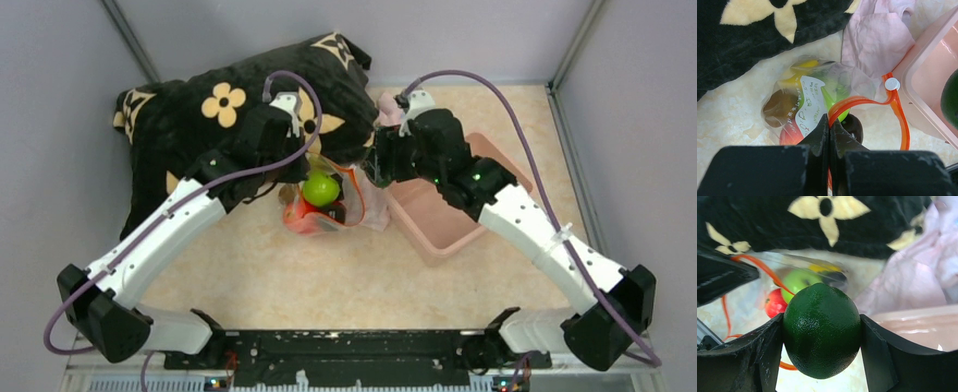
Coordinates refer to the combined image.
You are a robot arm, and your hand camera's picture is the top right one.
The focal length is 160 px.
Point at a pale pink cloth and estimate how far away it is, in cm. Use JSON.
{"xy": [876, 37], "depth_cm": 33.3}
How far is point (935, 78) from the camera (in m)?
0.441
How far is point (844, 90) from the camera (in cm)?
23.2
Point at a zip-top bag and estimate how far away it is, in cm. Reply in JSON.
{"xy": [807, 102], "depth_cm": 20.2}
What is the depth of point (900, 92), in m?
0.284
